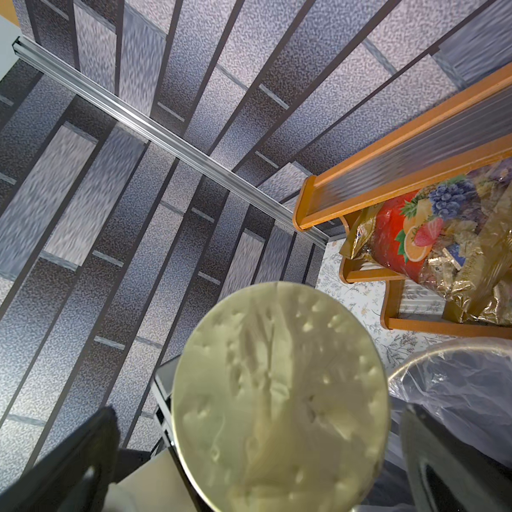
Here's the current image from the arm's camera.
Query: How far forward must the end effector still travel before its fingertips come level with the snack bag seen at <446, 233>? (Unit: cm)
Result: Roughly 28.5 centimeters
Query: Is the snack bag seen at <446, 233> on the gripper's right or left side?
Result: Right
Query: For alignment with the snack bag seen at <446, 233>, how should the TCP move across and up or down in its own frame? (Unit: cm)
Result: 24.4 centimeters to the right, then 5.1 centimeters down
